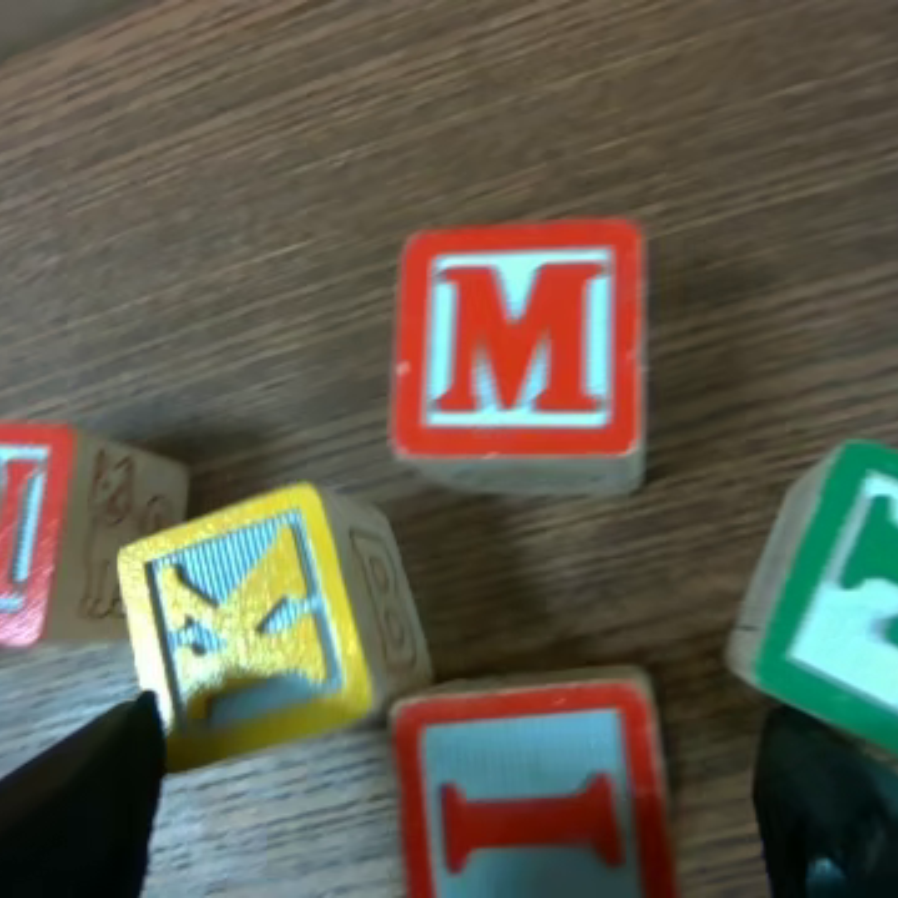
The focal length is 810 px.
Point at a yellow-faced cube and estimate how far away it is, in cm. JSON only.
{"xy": [275, 632], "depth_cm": 10.1}
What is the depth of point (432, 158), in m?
0.145
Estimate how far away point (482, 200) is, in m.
0.141
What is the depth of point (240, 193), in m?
0.153
